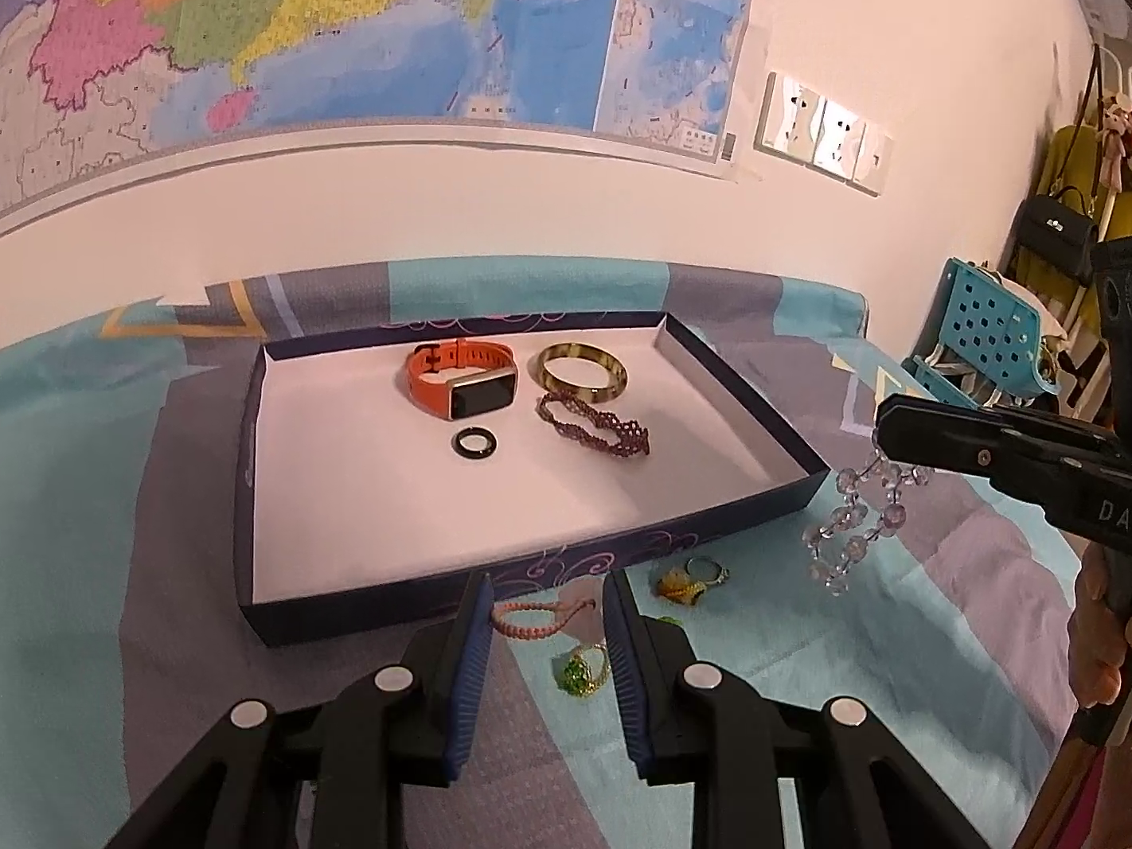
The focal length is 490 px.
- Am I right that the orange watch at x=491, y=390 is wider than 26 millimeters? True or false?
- true
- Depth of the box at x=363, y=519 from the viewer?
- roughly 214 millimeters
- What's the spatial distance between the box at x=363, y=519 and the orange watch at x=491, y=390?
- roughly 105 millimeters
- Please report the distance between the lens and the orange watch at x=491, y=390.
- roughly 275 millimeters
